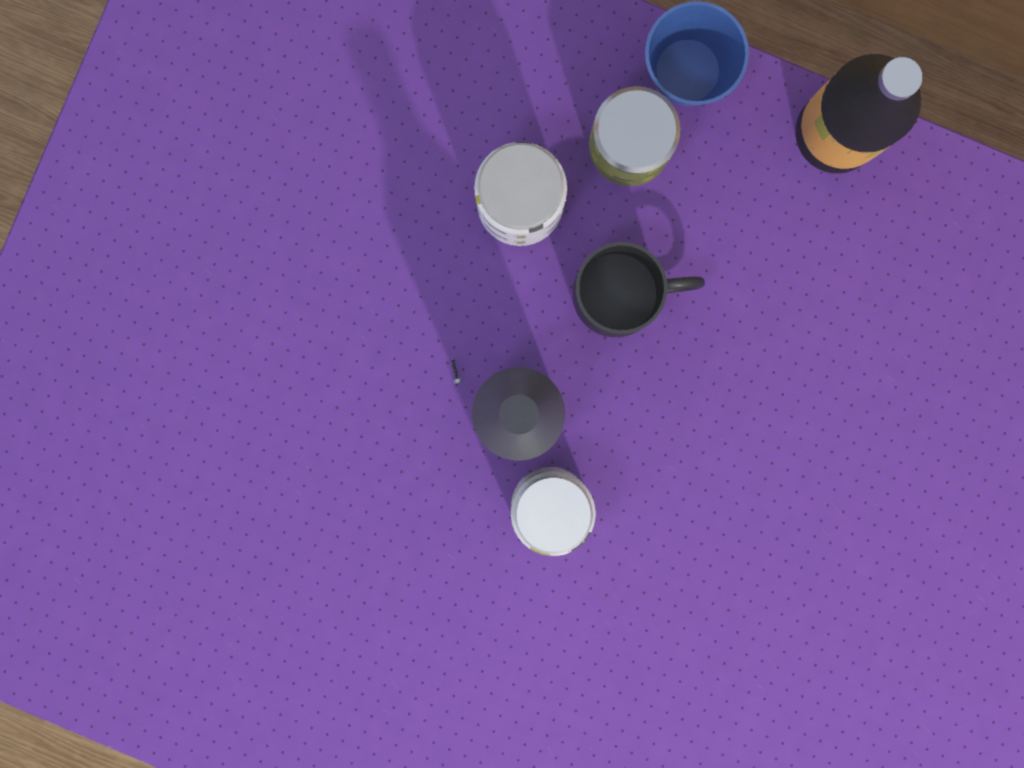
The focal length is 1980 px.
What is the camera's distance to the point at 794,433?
70.55 inches

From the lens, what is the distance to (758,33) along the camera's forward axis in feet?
8.38

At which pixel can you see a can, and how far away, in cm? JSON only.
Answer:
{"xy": [634, 136], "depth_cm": 168.5}

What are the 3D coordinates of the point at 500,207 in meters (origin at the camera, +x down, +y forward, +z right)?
(-0.147, 1.645, -0.010)

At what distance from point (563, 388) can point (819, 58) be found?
939 mm

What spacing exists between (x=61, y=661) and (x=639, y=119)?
710 mm

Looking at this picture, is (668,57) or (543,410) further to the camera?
(668,57)

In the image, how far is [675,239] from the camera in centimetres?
179.4

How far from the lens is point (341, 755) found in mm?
1789

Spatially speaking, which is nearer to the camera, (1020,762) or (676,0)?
(1020,762)

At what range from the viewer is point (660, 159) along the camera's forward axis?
66.31 inches

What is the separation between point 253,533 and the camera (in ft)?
5.88

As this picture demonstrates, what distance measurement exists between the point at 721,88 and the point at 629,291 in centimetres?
19.8

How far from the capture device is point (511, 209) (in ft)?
5.40

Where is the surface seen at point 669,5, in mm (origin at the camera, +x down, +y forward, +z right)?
(-488, 2555, 203)

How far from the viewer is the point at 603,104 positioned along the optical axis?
1688mm

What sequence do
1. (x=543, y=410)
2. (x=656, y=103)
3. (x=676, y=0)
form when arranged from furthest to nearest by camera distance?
(x=676, y=0) > (x=656, y=103) > (x=543, y=410)

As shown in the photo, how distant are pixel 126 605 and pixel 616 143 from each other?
60.6 cm
